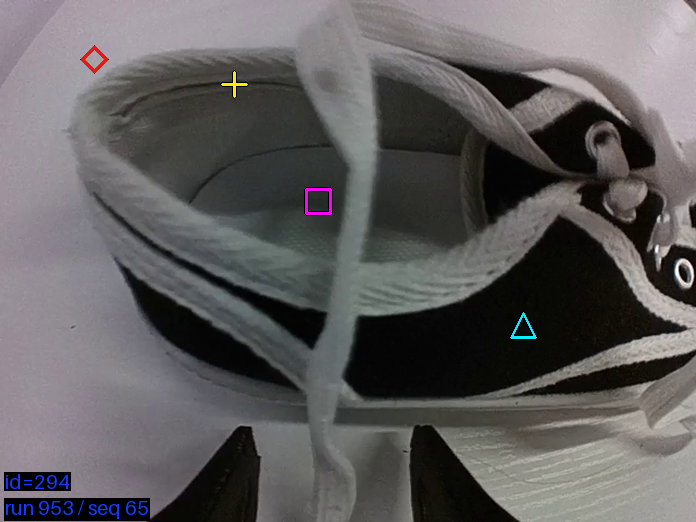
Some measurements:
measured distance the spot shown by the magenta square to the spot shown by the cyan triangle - 0.062 m
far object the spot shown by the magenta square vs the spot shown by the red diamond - the spot shown by the red diamond
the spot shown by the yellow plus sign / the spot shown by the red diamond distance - 0.248 m
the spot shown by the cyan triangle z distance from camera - 0.058 m
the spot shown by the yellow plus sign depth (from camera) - 0.064 m
